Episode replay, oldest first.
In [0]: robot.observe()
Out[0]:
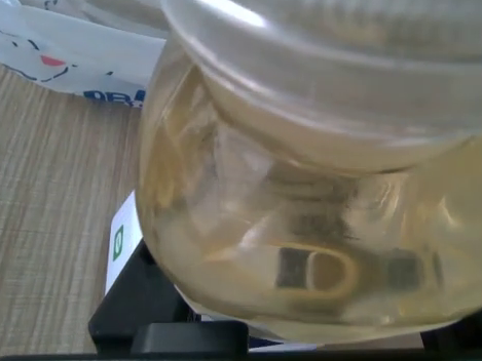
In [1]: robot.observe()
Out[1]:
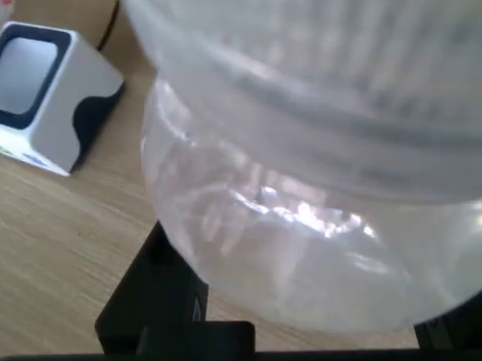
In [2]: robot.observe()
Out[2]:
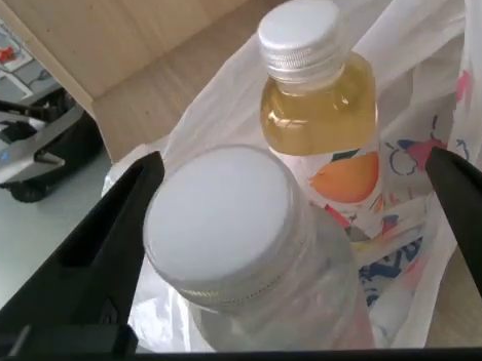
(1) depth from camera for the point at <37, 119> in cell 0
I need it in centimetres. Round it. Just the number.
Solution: 25
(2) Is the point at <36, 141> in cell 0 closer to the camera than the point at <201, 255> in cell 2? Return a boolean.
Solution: False
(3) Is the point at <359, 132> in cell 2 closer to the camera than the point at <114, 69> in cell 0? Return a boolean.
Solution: True
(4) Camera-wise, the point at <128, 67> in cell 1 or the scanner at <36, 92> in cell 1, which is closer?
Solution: scanner at <36, 92> in cell 1
